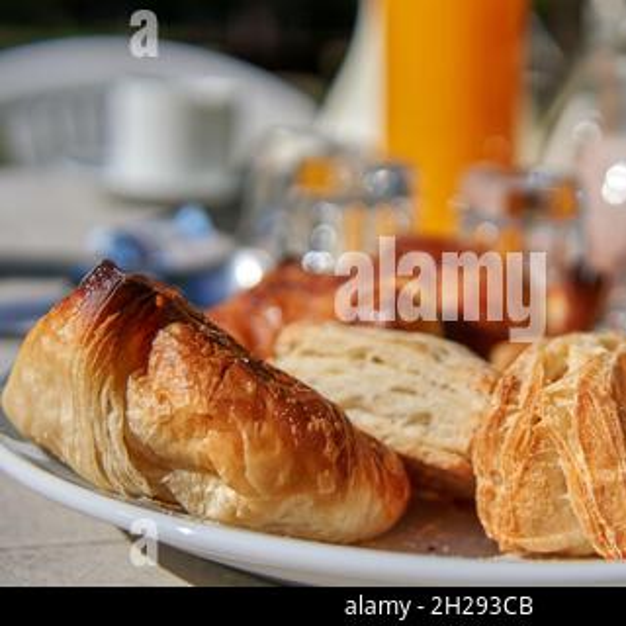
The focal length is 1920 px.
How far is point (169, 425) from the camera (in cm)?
66.8
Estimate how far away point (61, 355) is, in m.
0.68
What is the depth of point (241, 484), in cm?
66.4
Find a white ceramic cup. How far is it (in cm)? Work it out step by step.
Pixel: (171, 139)
Opposite edges: (108, 128), (229, 149)
Size in pixels = sqrt((229 - 108)^2 + (149 - 128)^2) = 123 px
Physical size: about 8.2 cm
Depth = focal length * physical size / size in pixels = 1920 * 8.2 / 123 = 128.0 cm
